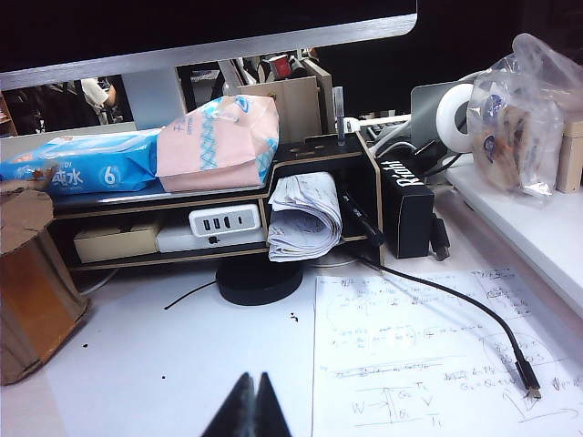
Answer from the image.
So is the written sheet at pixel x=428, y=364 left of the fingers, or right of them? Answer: Going by the photo, right.
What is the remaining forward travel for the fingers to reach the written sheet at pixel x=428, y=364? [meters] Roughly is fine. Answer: Around 0.17 m forward.
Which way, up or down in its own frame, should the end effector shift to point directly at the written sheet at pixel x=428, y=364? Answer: Move down.
